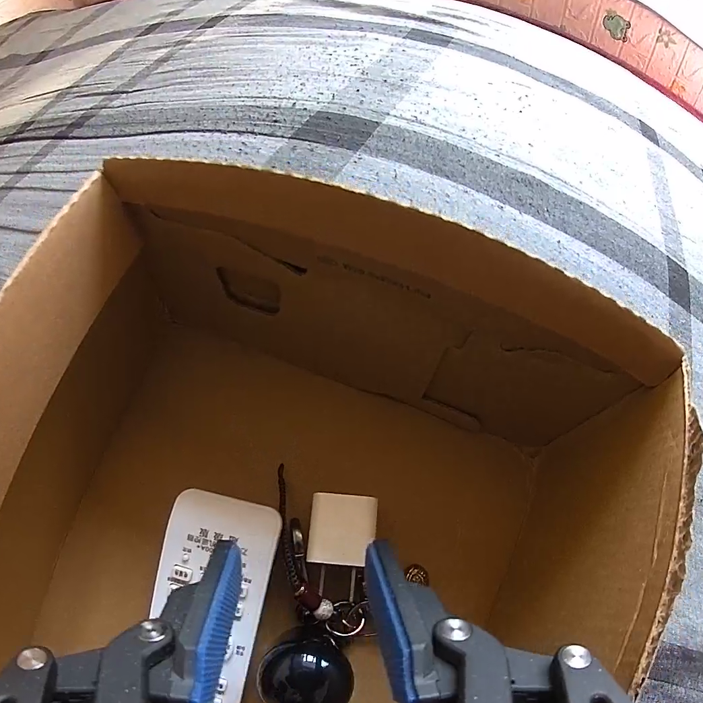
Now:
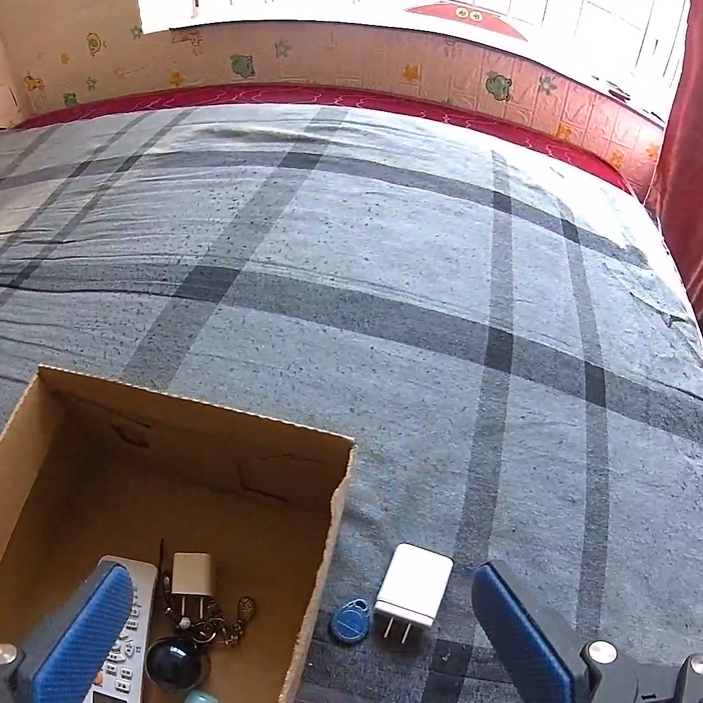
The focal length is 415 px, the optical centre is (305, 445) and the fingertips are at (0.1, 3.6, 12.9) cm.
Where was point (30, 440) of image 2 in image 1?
[69, 281]
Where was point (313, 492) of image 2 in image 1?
[532, 409]
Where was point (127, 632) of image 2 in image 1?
[233, 624]
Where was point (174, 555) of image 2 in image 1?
[314, 496]
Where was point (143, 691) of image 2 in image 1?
out of view
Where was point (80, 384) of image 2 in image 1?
[183, 181]
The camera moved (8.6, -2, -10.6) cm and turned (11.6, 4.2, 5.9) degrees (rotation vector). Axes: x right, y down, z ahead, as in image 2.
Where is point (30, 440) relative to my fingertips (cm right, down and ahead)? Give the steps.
Match in image 1: (69, 281)
Lens distortion: too large to triangulate
Estimated depth ≈ 23.2 cm
Right of the camera ≈ -18.2 cm
Down from the camera ≈ -0.3 cm
Offset = (right, down, depth) - fingertips = (-18.2, -0.3, 23.2) - (0.1, 3.6, 12.9) = (-18.3, -3.9, 10.3) cm
Between the fingers? no
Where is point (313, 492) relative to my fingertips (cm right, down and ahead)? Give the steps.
Match in image 1: (532, 409)
Lens distortion: too large to triangulate
Estimated depth ≈ 26.7 cm
Right of the camera = (x - centre x) * depth / focal length = (313 - 305) * 26.7 / 415 = 0.5 cm
Down from the camera = (y - centre y) * depth / focal length = (492 - 445) * 26.7 / 415 = 3.0 cm
Offset = (right, down, depth) - fingertips = (0.5, 3.0, 26.7) - (0.1, 3.6, 12.9) = (0.4, -0.6, 13.8) cm
Between the fingers? no
